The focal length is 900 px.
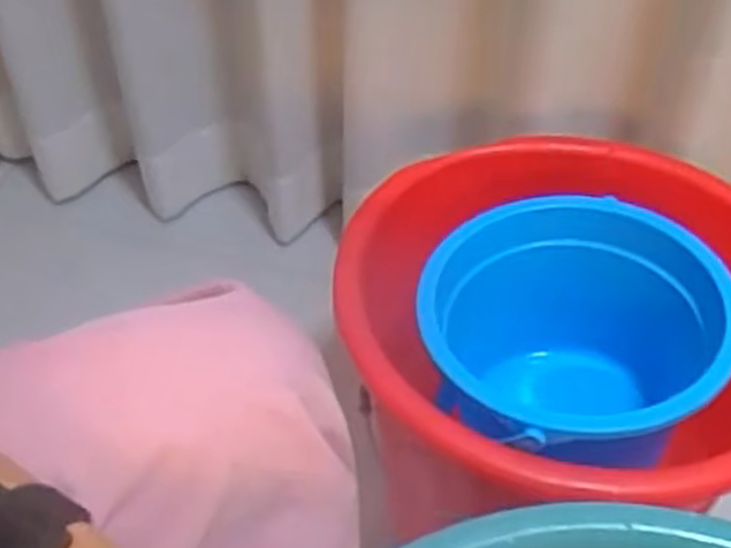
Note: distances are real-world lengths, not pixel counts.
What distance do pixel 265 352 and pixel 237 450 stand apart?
40mm

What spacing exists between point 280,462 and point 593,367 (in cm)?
43.2

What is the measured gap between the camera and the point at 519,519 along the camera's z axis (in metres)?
0.415

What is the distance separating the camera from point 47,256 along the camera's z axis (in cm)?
109.1

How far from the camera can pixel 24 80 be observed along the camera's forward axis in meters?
1.033

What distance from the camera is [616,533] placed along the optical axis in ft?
1.359

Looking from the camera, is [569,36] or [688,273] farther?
[569,36]

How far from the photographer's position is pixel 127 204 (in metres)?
1.102

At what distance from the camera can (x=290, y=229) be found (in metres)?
1.102

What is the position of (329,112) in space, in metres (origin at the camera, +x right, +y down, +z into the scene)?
(-0.041, -0.184, 1.027)

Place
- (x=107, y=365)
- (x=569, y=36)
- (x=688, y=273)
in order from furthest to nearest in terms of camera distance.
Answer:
(x=569, y=36) > (x=688, y=273) > (x=107, y=365)

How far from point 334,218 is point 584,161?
417 millimetres

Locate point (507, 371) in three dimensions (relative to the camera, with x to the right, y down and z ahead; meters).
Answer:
(0.116, 0.080, 0.741)

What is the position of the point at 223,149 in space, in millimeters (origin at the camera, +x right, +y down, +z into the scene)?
(-169, -149, 1081)

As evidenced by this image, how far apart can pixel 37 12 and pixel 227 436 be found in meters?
0.791

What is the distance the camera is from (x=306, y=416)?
14.50 inches

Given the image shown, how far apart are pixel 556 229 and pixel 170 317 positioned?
14.76 inches

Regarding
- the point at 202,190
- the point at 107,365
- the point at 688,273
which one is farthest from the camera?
the point at 202,190

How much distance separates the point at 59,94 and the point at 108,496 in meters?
0.816

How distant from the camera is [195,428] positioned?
0.344 m

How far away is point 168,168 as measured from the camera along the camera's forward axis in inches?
42.69

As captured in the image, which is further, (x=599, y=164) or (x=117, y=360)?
(x=599, y=164)
